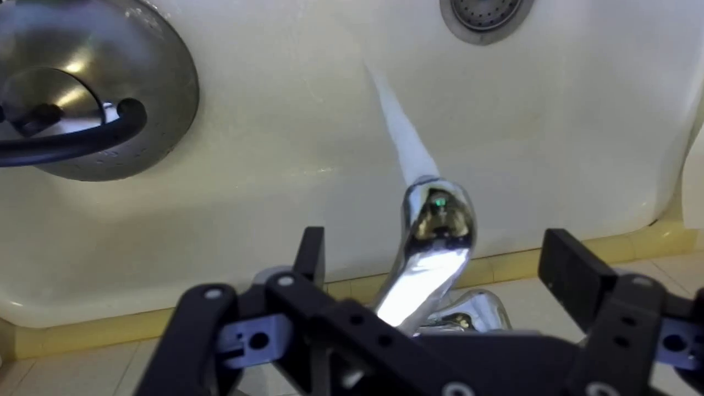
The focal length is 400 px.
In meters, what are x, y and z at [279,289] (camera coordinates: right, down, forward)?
(-0.020, 0.025, 0.111)

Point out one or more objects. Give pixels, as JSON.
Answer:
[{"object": "tap", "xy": [434, 252]}]

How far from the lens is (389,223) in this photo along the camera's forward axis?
0.465m

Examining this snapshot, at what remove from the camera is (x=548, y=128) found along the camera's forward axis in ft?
1.744

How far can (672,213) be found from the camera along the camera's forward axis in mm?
409

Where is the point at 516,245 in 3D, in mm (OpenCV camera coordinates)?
(175, 49, 436)

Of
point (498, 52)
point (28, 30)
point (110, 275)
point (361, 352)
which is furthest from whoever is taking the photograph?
point (498, 52)

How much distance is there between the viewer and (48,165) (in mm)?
390

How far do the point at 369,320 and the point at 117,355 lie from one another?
433 mm

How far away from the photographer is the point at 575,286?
0.134 meters

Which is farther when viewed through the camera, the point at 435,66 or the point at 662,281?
the point at 435,66

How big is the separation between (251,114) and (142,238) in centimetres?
20.5

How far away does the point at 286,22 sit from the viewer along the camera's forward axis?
452 mm

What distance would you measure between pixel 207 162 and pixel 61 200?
0.593 ft

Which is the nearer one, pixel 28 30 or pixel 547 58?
pixel 28 30

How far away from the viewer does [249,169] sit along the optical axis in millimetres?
529

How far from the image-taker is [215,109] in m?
0.491

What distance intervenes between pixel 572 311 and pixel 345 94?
1.335 feet
